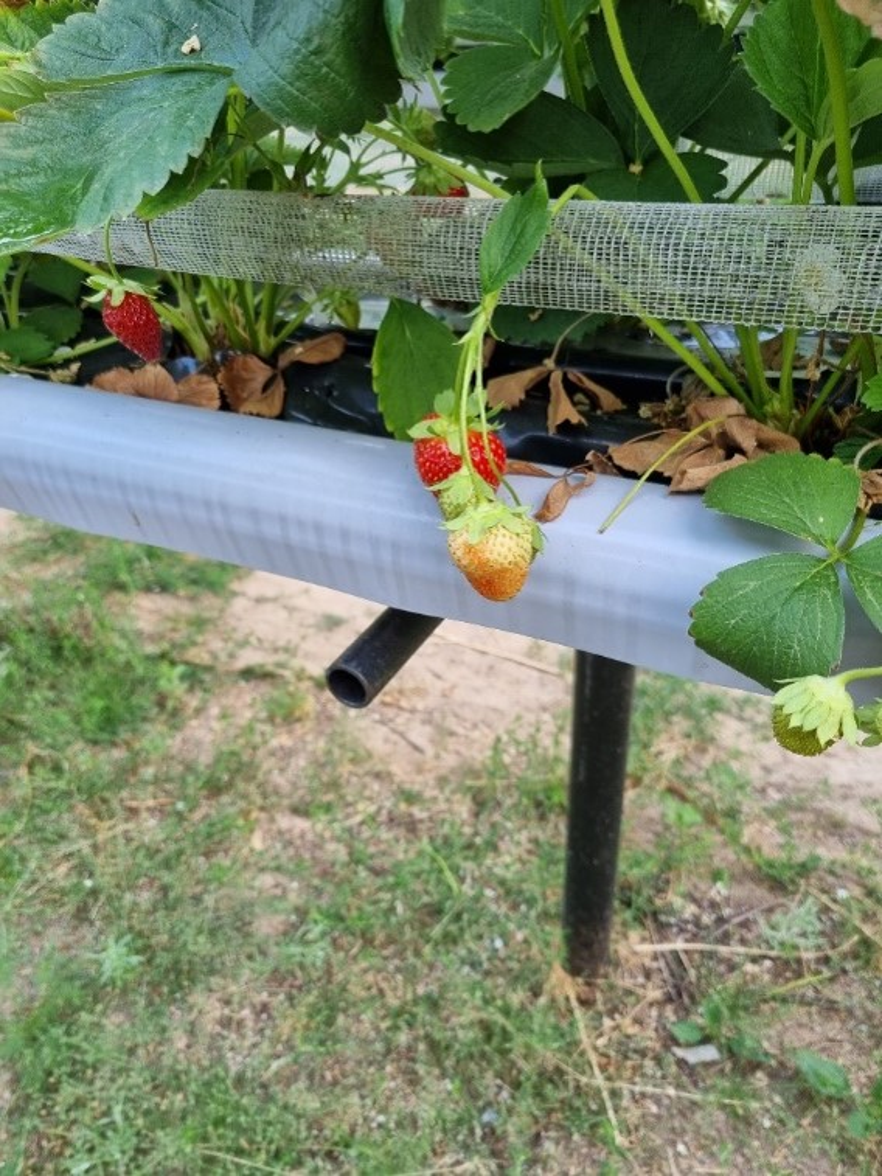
The direct distance between the strawberry calyx seen at <496, 518> and the small red strawberry seen at <494, 549> works out to 1 cm.
The spot at <552, 499> lies at a distance from the spot at <452, 597> of about 6 cm.
The segment joining the spot at <89, 409> and the spot at <716, 634> has a length of 31 cm.
Checking the small red strawberry seen at <494, 549> against the spot at <89, 409>, the one with less depth is the small red strawberry seen at <494, 549>.
